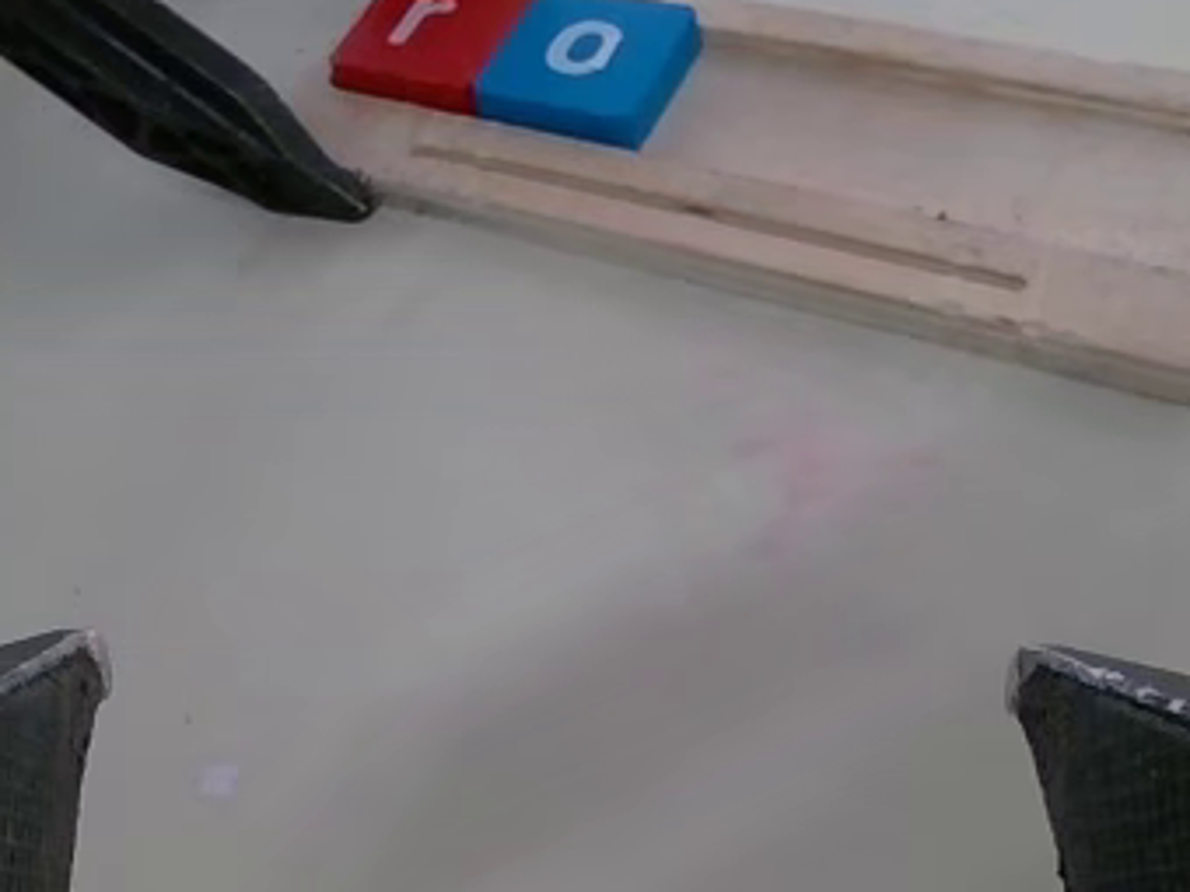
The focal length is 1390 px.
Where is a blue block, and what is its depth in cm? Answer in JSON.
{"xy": [589, 68], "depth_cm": 23.2}
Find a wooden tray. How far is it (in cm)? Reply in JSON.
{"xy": [1058, 211], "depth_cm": 20.0}
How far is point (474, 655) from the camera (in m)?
0.184
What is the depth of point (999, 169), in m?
0.207
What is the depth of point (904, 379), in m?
0.190
